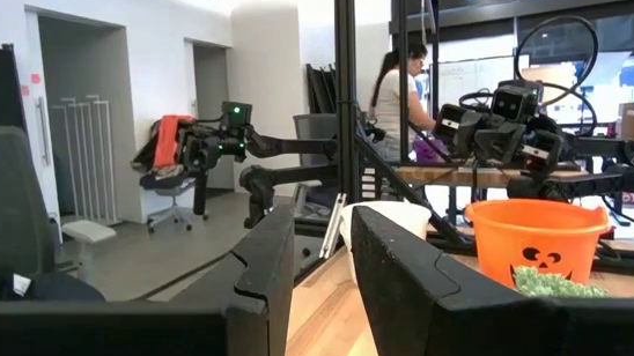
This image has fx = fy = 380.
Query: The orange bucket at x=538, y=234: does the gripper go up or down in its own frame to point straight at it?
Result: down
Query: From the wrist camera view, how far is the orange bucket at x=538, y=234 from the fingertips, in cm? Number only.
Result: 44.2
